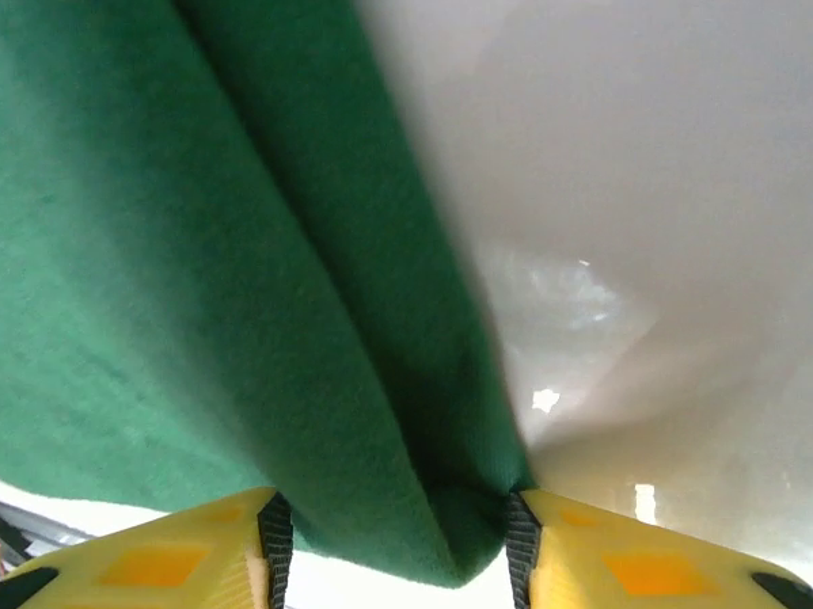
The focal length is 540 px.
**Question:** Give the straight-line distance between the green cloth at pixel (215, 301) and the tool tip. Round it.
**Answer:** 5 cm

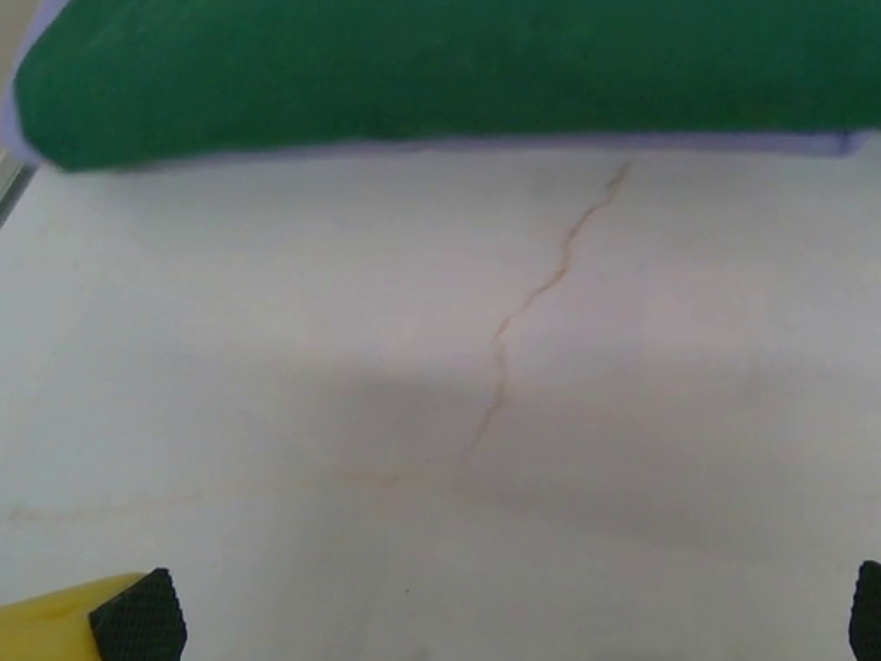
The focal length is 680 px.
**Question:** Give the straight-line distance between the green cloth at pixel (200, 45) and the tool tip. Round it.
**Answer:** 17 cm

